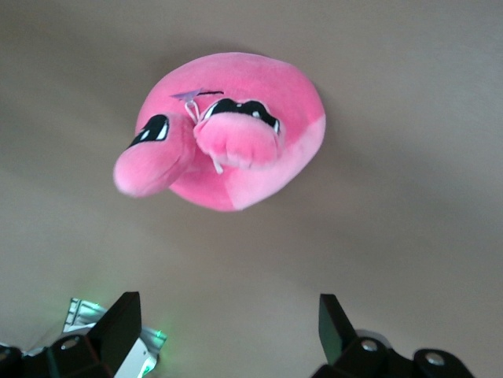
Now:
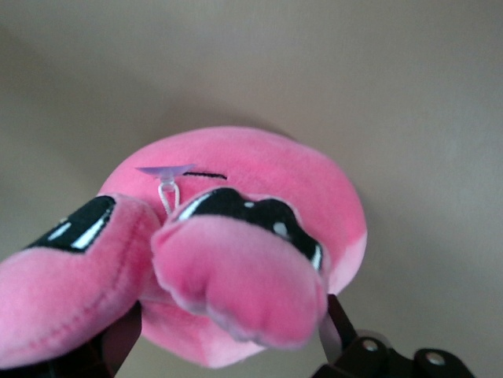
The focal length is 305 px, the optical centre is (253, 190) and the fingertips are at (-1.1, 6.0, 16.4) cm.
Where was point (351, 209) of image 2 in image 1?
[310, 100]
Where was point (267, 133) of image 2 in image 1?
[245, 54]
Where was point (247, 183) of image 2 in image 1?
[236, 94]
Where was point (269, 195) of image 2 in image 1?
[250, 99]
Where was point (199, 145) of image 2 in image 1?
[201, 73]
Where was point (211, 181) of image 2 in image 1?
[215, 96]
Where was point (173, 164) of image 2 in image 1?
[188, 89]
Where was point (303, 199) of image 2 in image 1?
[273, 99]
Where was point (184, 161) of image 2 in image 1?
[194, 86]
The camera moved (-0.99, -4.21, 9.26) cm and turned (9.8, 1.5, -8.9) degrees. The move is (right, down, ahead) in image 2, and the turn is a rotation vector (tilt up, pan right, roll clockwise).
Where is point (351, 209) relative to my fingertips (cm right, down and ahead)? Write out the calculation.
Same point in image 1: (310, 100)
Lens distortion: small
Without the rotation = (310, 100) rotated by (-9.8, -1.5, 8.9) degrees = (309, 163)
Shift in y = 163 - 209 = -46 px
Pixels from centre = 163 - 190 = -27 px
Depth = (focal length × move down - pixels from centre × move ahead) / shift = (305 × (-4.21) - (-27) × 9.26) / (-46) = (-1284.05 - (-250.02)) / (-46) = -1034.03 / (-46) = 22.5 cm
Right of the camera = (x - centre x) × depth / focal length = (351 - 253) × 22.5 / 305 = 7.2 cm
Down from the camera = (y - centre y) × depth / focal length = (209 - 190) × 22.5 / 305 = 1.4 cm
Offset = (right, down, depth) - fingertips = (7.2, 1.4, 22.5) - (-1.1, 6.0, 16.4) = (8.3, -4.6, 6.1) cm
If I closed now, would that point be between the fingertips? no
